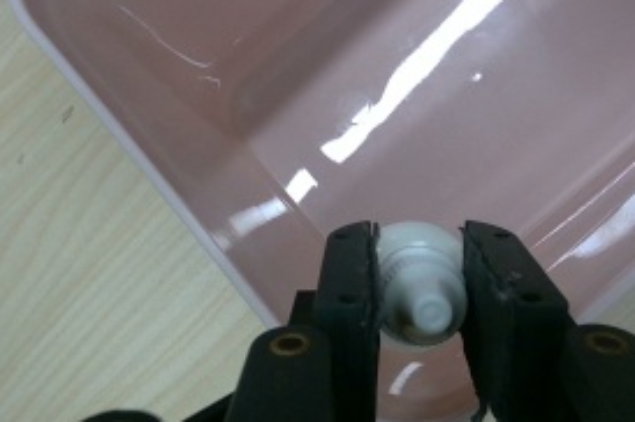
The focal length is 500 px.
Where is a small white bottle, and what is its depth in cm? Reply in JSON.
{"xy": [420, 253], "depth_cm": 9.4}
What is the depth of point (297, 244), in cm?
19.7
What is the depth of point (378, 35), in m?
0.237
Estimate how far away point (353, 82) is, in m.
0.238
